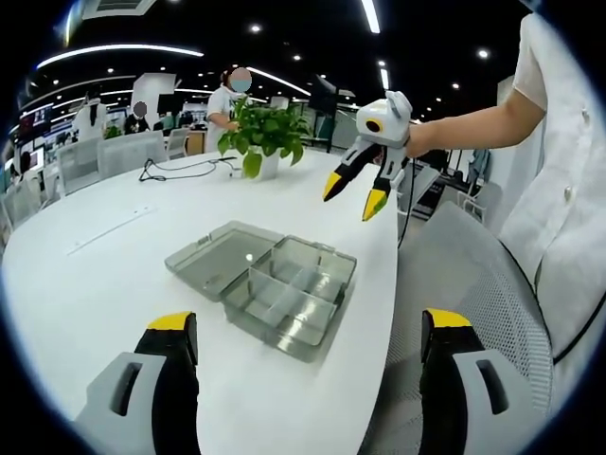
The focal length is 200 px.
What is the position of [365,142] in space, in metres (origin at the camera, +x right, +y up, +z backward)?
(0.097, 0.138, -0.300)

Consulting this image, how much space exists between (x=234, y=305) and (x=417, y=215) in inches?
128.63

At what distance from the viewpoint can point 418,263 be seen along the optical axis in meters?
0.317

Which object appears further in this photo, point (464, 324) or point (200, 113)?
point (200, 113)

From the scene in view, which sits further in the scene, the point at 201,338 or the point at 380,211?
the point at 380,211

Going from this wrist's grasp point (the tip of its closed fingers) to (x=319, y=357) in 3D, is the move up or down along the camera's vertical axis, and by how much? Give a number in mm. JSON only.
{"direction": "down", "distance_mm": 83}

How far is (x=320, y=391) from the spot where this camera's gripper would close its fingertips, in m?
0.107

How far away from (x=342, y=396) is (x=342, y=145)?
223.37 inches

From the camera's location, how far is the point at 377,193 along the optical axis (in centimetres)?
26.6

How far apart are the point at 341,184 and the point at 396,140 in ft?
0.362

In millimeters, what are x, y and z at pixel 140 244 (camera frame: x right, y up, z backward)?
(-317, -34, -280)

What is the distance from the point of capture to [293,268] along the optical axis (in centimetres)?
31.0

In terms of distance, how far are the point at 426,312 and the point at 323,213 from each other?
436mm

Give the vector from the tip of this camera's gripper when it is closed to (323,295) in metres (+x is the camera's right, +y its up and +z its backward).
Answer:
(0.019, -0.038, -0.153)

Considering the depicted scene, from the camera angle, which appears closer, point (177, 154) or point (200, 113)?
point (177, 154)

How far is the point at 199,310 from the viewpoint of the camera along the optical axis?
205 millimetres

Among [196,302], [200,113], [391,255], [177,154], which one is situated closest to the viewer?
[196,302]

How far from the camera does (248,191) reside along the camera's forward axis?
0.590 meters

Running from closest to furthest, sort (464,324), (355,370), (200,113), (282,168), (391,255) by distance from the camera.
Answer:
(464,324)
(355,370)
(391,255)
(282,168)
(200,113)

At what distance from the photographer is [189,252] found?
259mm

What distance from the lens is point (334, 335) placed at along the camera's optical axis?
212mm

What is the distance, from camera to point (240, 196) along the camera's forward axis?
1.786 ft

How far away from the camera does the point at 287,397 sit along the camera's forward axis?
0.444 feet

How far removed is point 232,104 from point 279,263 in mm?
1613

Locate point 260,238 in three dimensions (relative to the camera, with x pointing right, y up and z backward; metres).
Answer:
(-0.078, -0.020, -0.329)

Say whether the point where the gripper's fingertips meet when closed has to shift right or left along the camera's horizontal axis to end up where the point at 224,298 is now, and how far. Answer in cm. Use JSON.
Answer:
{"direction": "left", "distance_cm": 8.9}

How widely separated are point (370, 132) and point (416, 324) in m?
0.286
